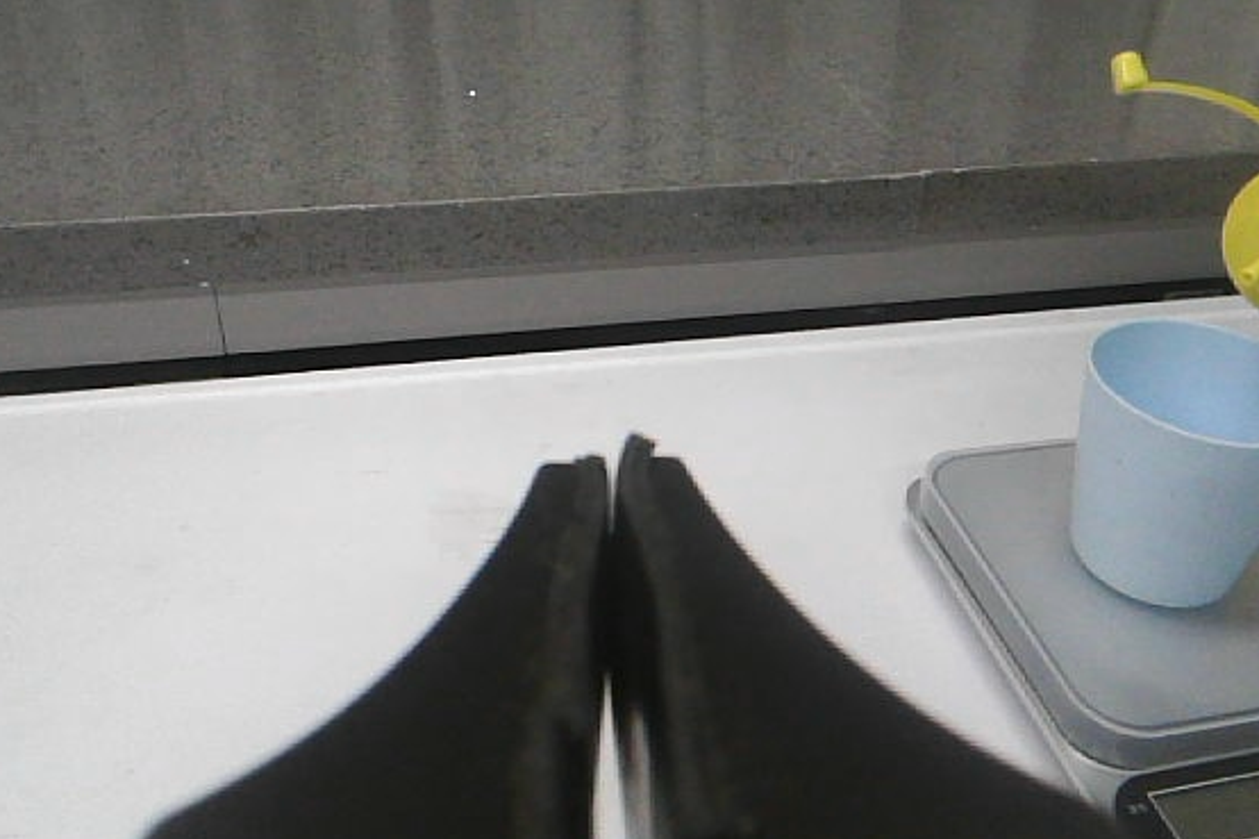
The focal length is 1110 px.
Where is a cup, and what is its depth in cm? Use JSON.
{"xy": [1189, 489], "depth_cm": 36.1}
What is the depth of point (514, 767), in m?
0.065
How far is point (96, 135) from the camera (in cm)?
62.7
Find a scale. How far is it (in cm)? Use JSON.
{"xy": [1153, 621], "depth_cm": 39.3}
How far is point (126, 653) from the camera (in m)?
0.426
